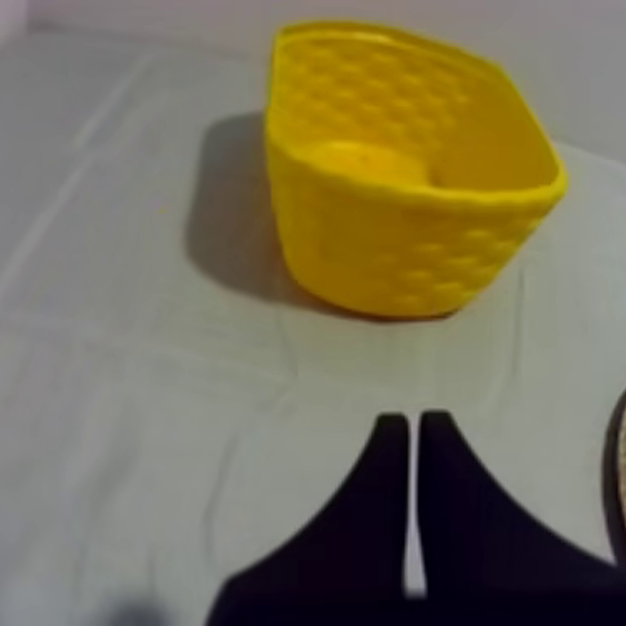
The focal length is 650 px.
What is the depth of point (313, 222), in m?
0.37
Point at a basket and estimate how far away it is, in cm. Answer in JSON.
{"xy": [367, 207], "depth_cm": 35.2}
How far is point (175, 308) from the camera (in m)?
0.40
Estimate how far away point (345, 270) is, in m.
0.39
